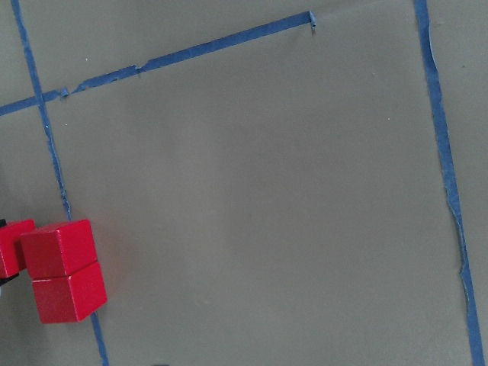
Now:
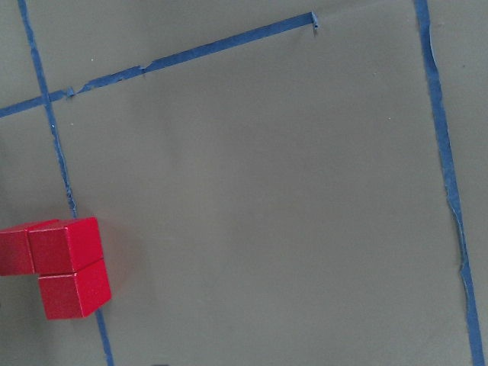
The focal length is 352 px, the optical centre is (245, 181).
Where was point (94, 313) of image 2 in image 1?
[89, 316]
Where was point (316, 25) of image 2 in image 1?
[313, 24]
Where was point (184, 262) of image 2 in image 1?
[180, 265]
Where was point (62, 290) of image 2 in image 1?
[56, 294]
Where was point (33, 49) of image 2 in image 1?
[27, 48]
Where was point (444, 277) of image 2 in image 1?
[444, 280]
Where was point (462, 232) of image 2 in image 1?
[462, 234]
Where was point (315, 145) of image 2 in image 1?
[313, 146]
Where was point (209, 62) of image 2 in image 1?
[205, 61]
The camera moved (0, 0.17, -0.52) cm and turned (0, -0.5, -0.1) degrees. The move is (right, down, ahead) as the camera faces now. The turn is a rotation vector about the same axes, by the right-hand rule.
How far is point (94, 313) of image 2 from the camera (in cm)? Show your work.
Match in image 1: (89, 316)
Lens distortion: small
With the camera's turn undone = (89, 316) rotated by (0, 0.5, 0.1) degrees = (92, 315)
Disparity in x = 92 − 94 = -2 px, too small to triangulate
Depth ≈ 42.3 cm
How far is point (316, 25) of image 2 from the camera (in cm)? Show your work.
Match in image 1: (313, 24)
Lens distortion: small
With the camera's turn undone = (313, 24) rotated by (0, 0.5, 0.1) degrees = (316, 24)
Disparity in y = 24 − 25 = -1 px, too small to triangulate
Depth ≈ 32.4 cm
